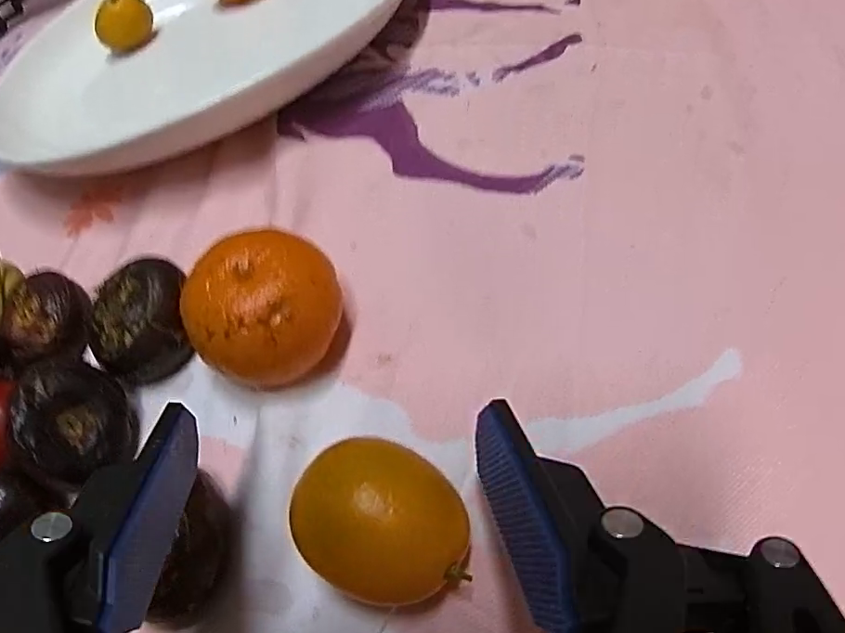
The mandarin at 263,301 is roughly 1.7 in across.
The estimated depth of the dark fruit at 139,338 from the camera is 6.5 in.
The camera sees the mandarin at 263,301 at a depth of 5.7 in.
